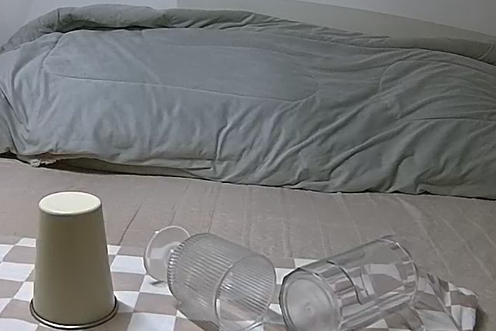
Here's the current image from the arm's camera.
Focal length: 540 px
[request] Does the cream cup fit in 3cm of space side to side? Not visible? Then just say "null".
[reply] No.
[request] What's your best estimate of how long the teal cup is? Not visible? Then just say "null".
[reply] null
